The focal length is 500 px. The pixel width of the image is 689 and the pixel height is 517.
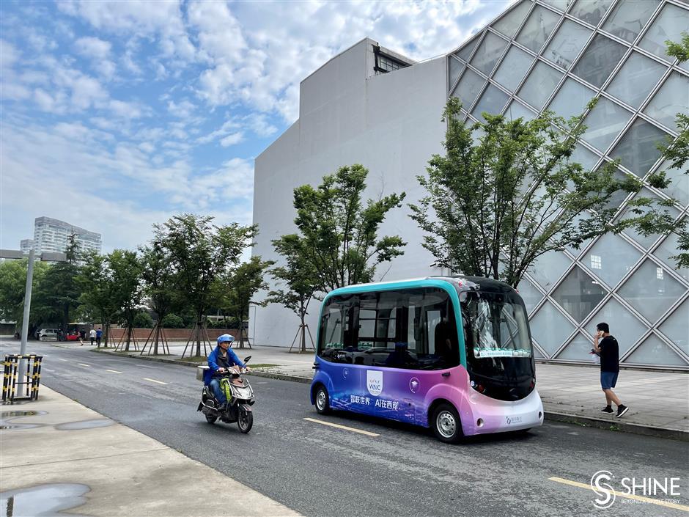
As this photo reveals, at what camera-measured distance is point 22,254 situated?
13969mm

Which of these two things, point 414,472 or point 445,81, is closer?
point 414,472

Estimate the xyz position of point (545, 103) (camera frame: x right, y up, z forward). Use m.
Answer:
(9.86, 7.62, 24.42)

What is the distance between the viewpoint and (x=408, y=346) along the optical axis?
9125 mm

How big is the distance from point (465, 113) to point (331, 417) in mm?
21939

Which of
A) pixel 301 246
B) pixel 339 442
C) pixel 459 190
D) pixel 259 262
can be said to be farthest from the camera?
pixel 259 262

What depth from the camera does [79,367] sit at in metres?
22.6

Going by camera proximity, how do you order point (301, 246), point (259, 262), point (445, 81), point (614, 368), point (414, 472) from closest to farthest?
point (414, 472)
point (614, 368)
point (301, 246)
point (445, 81)
point (259, 262)

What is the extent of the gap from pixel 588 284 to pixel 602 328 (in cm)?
1288

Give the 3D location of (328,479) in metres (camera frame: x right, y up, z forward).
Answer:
(-0.19, -2.60, 5.86)

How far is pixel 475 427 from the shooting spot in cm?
780

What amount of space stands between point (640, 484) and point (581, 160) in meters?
19.6

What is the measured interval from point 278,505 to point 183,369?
19.5 meters

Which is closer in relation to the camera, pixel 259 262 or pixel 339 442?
pixel 339 442

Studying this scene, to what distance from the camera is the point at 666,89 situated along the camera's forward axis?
67.4 feet

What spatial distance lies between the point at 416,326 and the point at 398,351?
0.65 m

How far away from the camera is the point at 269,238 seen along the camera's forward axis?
43500 millimetres

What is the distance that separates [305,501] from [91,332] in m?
56.9

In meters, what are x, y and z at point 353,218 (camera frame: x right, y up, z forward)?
(0.33, 1.44, 18.11)

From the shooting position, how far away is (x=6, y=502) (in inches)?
197

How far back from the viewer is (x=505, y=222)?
42.6 feet

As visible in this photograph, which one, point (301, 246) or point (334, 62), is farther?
point (334, 62)

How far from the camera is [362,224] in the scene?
18.3m
